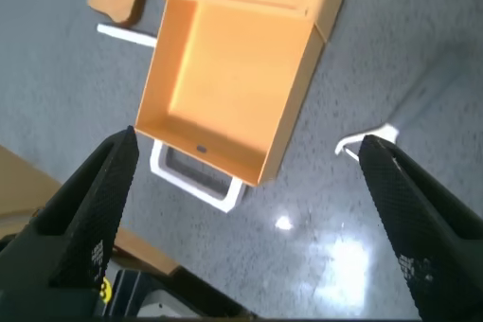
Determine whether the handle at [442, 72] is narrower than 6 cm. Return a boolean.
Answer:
True
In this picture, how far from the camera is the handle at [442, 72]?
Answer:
30.0 cm.
